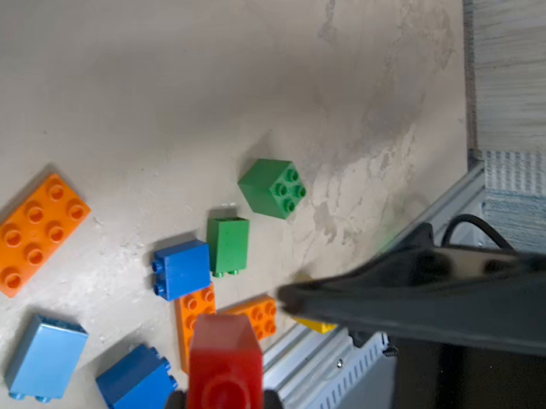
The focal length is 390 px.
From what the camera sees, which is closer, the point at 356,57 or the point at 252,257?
the point at 252,257

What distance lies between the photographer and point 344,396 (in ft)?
1.51

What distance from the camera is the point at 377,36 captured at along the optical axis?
1.417 feet

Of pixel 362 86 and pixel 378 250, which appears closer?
pixel 362 86

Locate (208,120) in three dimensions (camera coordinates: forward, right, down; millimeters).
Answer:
(290, -51, -60)

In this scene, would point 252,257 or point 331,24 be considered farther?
point 331,24

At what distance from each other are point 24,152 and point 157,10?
12.2 cm

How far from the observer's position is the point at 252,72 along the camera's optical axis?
0.31 metres

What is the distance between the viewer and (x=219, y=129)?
0.978 ft

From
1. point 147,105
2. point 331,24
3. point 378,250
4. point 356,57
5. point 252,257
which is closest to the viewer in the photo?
point 147,105

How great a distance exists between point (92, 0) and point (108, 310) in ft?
0.60

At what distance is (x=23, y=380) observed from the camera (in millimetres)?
206

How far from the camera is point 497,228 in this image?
27.86 inches

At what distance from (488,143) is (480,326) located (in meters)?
0.66

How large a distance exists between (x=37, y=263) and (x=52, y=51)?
113 millimetres

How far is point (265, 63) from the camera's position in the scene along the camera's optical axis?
1.056ft

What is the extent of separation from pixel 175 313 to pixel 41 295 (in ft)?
0.32

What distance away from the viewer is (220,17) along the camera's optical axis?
28.6 cm

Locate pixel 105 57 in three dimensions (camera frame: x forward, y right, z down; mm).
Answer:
(230, -105, -86)

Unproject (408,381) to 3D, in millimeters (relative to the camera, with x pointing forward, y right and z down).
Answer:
(155, 49, 62)

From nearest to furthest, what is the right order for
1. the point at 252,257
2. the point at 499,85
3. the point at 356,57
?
1. the point at 252,257
2. the point at 356,57
3. the point at 499,85

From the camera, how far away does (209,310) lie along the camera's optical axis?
299 mm

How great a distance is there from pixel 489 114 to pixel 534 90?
0.06 meters
